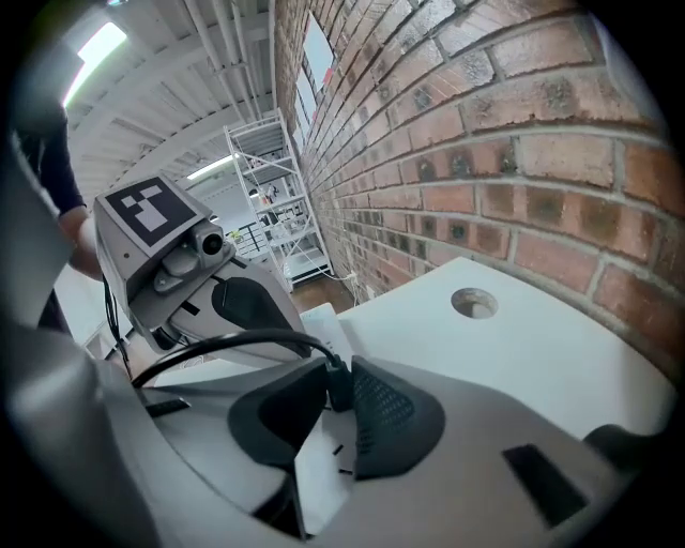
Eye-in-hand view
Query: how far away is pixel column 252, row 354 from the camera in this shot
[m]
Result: 0.092 m
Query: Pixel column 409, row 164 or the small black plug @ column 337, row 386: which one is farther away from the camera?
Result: Pixel column 409, row 164
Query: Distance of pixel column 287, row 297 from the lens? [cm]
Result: 14.7 cm
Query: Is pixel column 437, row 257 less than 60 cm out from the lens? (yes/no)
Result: Yes
